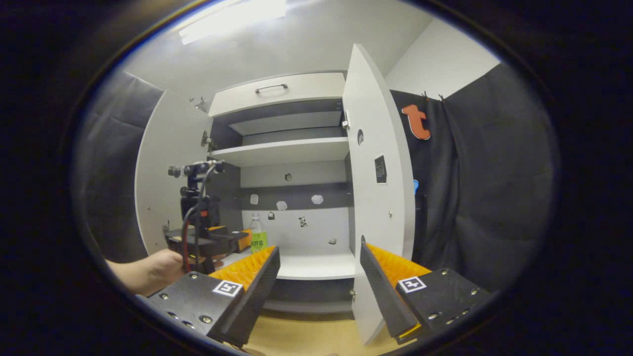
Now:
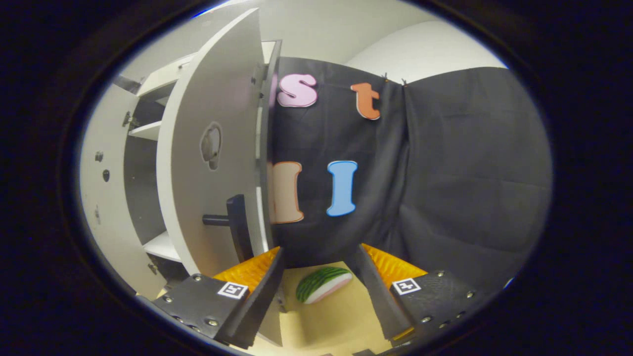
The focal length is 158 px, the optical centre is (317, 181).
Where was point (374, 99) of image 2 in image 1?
[422, 119]
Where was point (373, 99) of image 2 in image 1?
[422, 119]
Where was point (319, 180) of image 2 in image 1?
hidden
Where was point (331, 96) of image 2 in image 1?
hidden
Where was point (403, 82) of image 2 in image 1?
[441, 98]
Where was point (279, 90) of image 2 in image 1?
hidden
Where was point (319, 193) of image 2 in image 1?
hidden
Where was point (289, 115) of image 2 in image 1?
hidden
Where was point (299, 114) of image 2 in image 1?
hidden
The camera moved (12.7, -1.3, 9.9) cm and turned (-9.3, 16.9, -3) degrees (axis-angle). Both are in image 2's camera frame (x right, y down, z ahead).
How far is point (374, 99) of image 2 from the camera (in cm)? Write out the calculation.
Same point in image 1: (422, 119)
Lens distortion: too large to triangulate
Depth ≈ 78.2 cm
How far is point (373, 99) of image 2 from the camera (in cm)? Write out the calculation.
Same point in image 1: (422, 119)
Lens distortion: too large to triangulate
Depth ≈ 78.1 cm
